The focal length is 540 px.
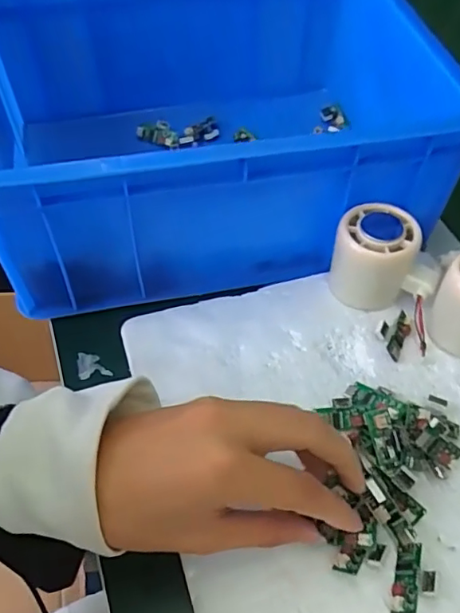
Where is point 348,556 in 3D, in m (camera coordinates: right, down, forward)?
(0.063, 0.133, 0.268)

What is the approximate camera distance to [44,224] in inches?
13.63

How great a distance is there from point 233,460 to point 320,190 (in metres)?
0.22

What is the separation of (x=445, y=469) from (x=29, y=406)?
23.6 cm

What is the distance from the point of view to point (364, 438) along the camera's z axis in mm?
318

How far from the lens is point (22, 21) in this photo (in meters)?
0.48

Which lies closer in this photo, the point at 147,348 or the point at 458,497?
the point at 458,497

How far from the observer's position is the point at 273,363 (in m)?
0.37

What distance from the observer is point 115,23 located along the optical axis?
498 millimetres

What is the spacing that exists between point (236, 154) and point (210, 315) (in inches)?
4.66

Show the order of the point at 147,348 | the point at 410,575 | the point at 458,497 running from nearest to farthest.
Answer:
the point at 410,575 < the point at 458,497 < the point at 147,348

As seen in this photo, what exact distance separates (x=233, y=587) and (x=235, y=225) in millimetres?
237

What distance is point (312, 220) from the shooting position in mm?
395

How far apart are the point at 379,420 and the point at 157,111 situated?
40.2 cm

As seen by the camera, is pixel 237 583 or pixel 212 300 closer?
pixel 237 583

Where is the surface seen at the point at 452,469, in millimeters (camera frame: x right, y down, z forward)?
(134, 99, 310)

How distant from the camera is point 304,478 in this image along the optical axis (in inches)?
9.44

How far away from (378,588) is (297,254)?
9.62 inches

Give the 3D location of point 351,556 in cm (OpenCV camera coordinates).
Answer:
(6.5, 13.3, 26.8)

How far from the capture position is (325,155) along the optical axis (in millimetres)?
346

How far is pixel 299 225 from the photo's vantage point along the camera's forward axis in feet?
1.30

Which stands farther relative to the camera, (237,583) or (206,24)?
(206,24)

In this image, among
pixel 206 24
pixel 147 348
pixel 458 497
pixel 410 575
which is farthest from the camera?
pixel 206 24
